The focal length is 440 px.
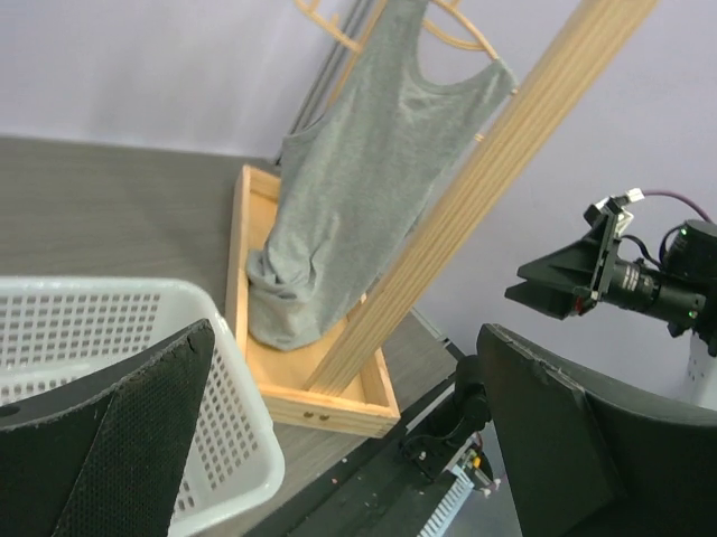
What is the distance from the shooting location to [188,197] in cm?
82.6

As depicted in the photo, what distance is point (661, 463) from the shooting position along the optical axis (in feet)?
0.207

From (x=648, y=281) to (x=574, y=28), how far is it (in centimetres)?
31.0

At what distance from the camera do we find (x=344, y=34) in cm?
103.2

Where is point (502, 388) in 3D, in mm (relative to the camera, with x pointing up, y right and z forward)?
(-34, 41, 127)

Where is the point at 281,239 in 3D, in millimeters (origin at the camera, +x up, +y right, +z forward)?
(46, -116, 657)

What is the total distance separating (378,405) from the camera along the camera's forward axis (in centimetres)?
62.9

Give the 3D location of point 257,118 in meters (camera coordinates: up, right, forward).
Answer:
(0.368, -0.247, 1.054)

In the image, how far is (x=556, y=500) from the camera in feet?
0.312

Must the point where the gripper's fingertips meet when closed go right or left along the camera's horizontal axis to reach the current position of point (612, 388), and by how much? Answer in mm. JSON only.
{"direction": "right", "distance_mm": 55}

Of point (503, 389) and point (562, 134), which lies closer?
point (503, 389)

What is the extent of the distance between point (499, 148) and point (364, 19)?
31.72 inches

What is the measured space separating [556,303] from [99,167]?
0.767m

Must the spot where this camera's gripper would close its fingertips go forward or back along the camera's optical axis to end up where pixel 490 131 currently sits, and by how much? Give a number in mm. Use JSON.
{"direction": "forward", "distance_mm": 231}

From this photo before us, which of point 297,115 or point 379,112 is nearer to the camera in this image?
point 379,112

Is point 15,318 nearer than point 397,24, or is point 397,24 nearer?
point 15,318

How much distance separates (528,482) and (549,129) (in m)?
0.341

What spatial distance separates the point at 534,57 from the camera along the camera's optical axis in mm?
829

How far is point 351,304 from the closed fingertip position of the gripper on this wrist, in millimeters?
538

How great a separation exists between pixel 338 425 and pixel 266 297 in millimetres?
204

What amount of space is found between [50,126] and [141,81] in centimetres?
17.3

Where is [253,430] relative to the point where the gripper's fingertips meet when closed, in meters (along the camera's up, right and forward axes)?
(-0.134, -0.098, 0.268)

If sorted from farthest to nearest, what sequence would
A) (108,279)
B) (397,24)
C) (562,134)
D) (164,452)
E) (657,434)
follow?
(562,134) > (397,24) > (108,279) > (164,452) > (657,434)

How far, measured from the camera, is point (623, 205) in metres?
0.527

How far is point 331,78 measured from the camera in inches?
42.91

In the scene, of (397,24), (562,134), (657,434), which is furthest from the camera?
(562,134)

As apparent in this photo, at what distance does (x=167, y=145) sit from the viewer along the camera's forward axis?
933 millimetres
